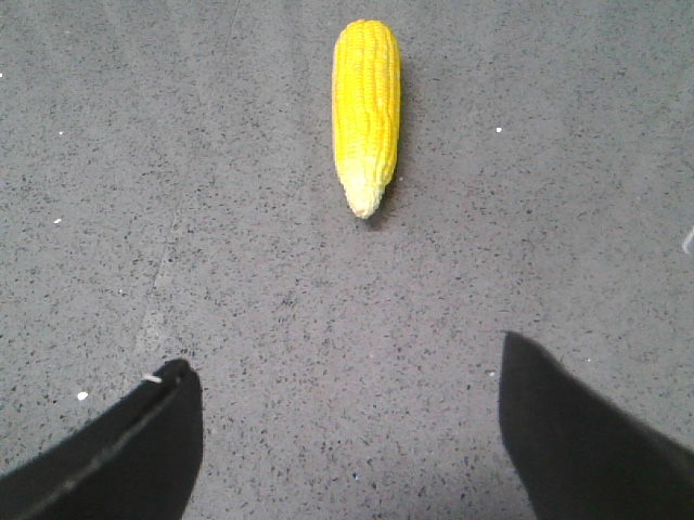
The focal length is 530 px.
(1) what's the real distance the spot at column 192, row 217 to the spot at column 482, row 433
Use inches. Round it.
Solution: approx 9 in
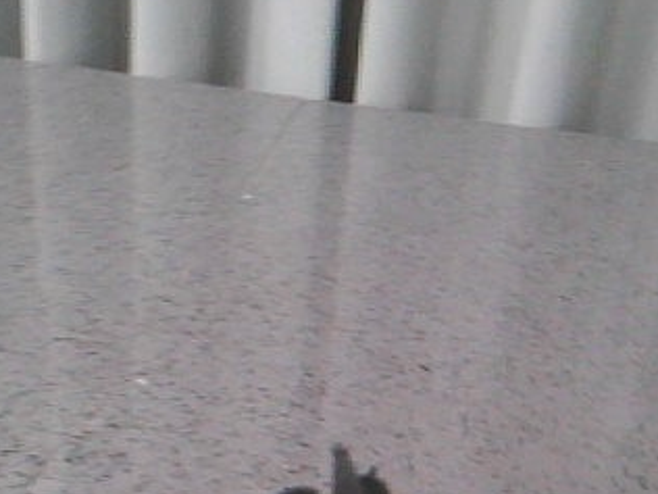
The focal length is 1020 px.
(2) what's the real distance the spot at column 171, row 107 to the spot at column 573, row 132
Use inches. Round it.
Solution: approx 11 in
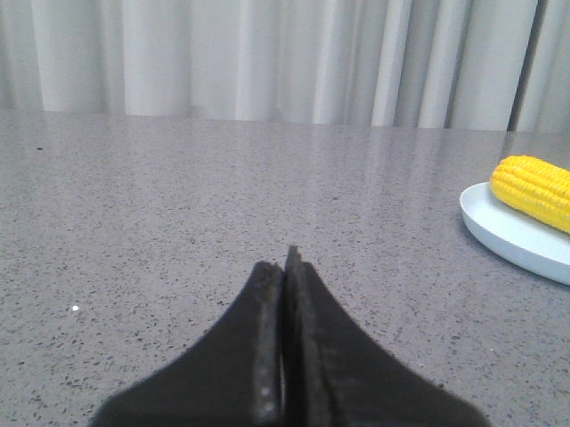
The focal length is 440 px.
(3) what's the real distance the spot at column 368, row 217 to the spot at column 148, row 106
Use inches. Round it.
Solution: approx 18 in
